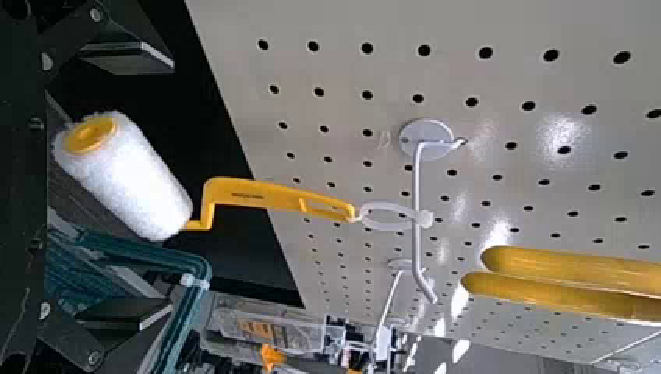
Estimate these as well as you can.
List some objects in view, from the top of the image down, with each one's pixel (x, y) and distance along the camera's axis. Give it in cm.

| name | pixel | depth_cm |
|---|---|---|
| metal pegboard hook | [426, 139] | 20.8 |
| yellow paint roller | [106, 153] | 17.1 |
| yellow handle tool | [217, 190] | 20.2 |
| white zip tie | [424, 218] | 17.4 |
| metal pegboard hook | [401, 267] | 34.3 |
| yellow handle tool | [580, 270] | 12.6 |
| white zip tie | [187, 279] | 23.2 |
| yellow handle tool | [555, 296] | 15.9 |
| clear plastic box | [292, 331] | 29.3 |

